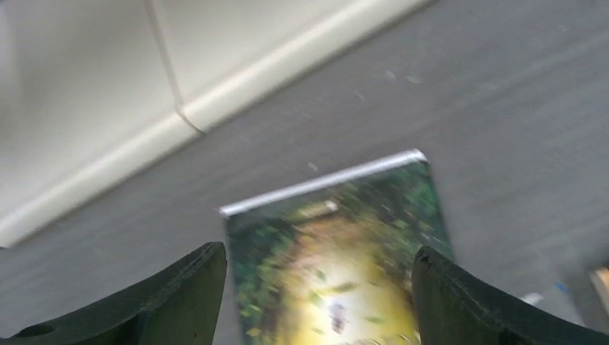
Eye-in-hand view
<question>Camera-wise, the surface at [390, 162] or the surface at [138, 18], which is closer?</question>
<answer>surface at [390, 162]</answer>
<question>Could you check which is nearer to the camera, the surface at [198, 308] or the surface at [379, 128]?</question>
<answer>surface at [198, 308]</answer>
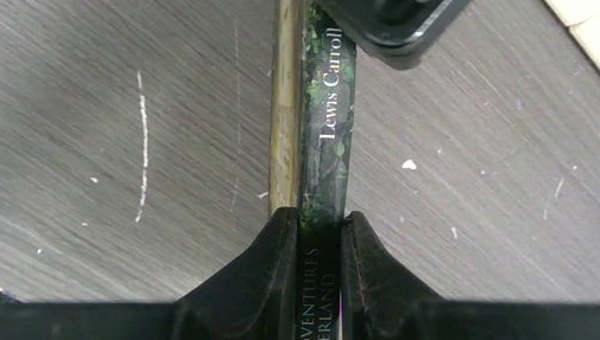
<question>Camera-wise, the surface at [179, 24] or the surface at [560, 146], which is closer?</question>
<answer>surface at [179, 24]</answer>
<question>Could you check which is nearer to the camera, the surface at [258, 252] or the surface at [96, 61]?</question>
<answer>surface at [258, 252]</answer>
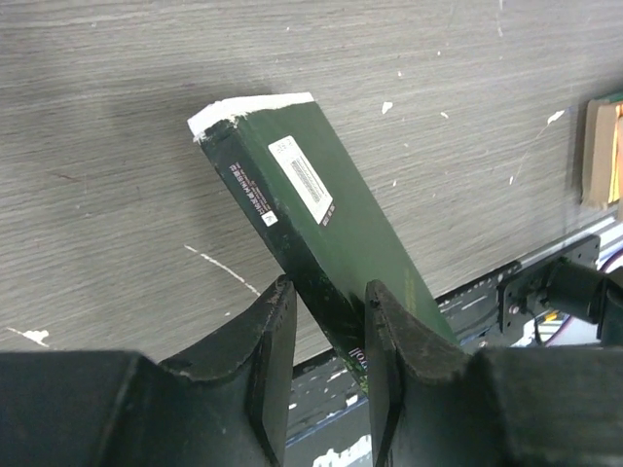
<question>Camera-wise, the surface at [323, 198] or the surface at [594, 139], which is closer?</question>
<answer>surface at [323, 198]</answer>
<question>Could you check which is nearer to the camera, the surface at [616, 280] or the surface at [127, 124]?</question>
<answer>surface at [127, 124]</answer>
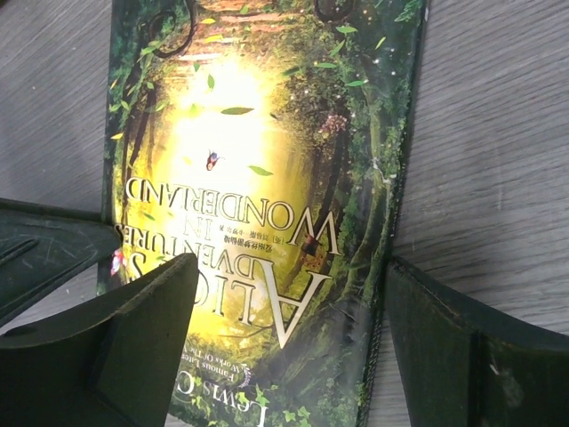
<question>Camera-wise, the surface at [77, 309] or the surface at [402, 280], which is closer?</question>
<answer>surface at [77, 309]</answer>
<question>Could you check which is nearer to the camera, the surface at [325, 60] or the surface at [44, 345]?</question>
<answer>surface at [44, 345]</answer>
